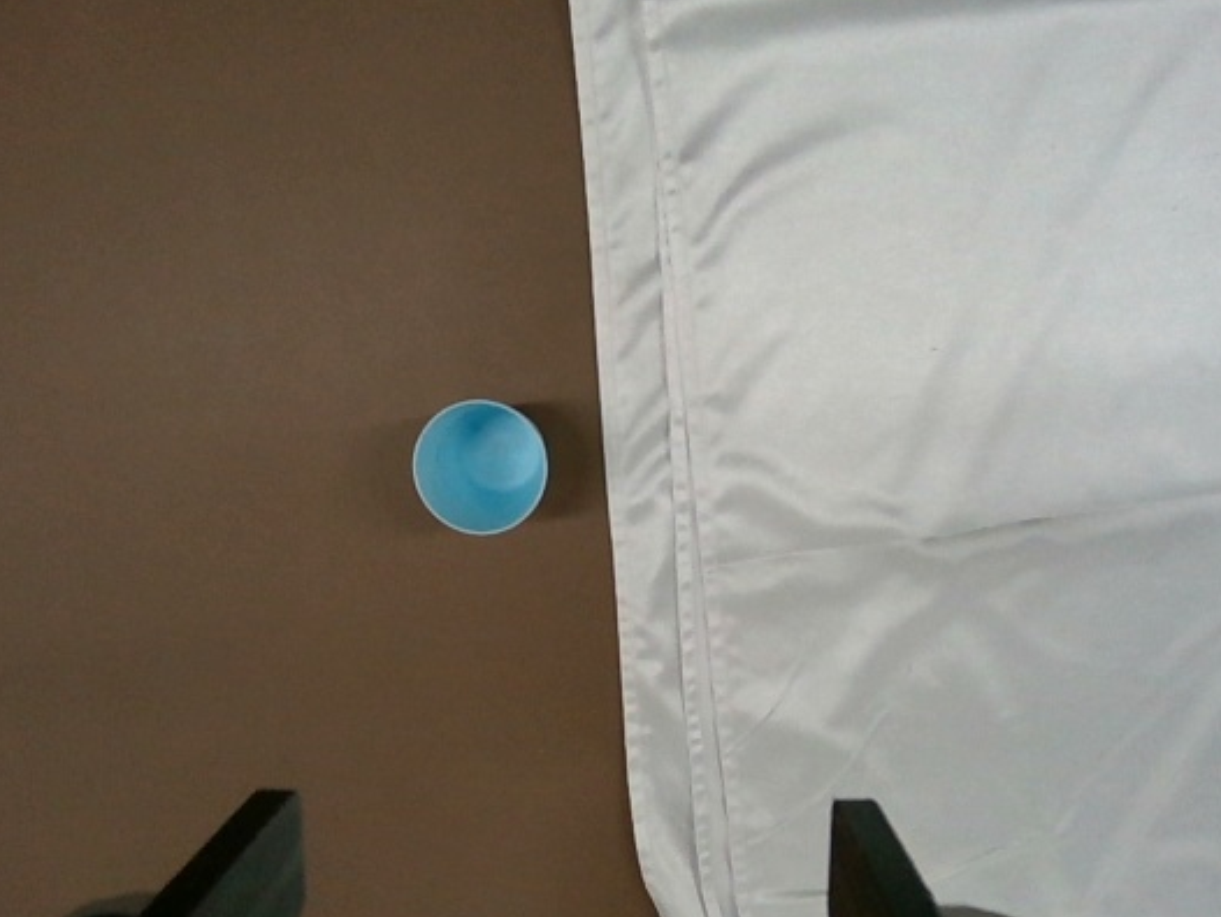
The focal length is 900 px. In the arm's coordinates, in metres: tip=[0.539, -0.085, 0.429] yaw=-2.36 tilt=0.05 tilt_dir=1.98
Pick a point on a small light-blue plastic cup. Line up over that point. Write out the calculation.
Small light-blue plastic cup: pixel (481, 467)
Spot straight below the gripper: (622, 504)
Gap right in the picture ≈ -0.091 m
Gap up in the picture ≈ 0.026 m
Picture right, in the arm's axes = (cos(yaw), sin(yaw)) = (cos(-2.36), sin(-2.36)) = (-0.710, -0.704)
Picture up, in the arm's axes = (-sin(yaw), cos(yaw)) = (0.704, -0.710)
Move = gap right · picture right + gap up · picture up = -0.091 · (-0.710, -0.704) + 0.026 · (0.704, -0.710) = (0.083, 0.046) m
Goal = tip + move = (0.539, -0.085) + (0.083, 0.046) = (0.622, -0.039) m
Length of the move = √(0.083² + 0.046²) = 0.095 m
Lined up before moving (within 0.02 m)? 0.095 ≥ 0.02, so no
